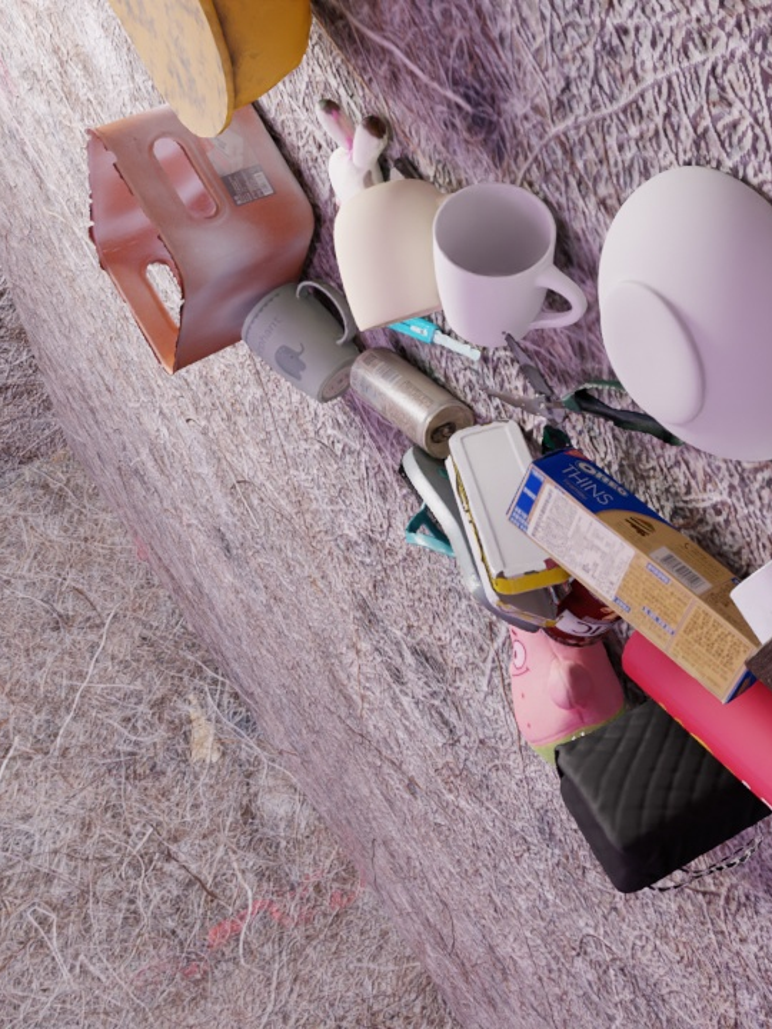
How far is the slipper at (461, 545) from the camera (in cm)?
108.2
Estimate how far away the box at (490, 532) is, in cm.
101.5
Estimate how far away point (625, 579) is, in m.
0.868
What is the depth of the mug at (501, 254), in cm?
89.4
